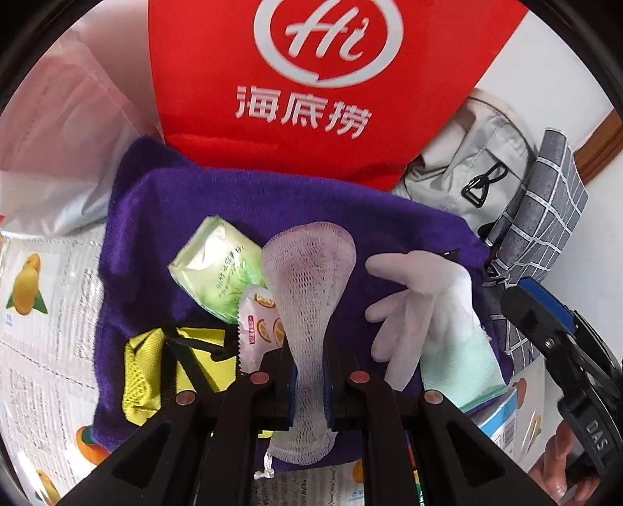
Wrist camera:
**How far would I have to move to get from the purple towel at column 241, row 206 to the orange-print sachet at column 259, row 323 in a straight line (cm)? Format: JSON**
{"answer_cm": 9.8}

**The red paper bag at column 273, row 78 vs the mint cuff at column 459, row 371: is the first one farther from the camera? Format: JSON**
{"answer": false}

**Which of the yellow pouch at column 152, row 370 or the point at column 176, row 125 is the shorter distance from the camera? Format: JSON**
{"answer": "yellow pouch at column 152, row 370"}

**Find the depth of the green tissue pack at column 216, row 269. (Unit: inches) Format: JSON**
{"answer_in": 5.9}

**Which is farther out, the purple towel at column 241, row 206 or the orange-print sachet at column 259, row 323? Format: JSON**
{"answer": "purple towel"}

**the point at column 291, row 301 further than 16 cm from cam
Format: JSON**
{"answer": false}

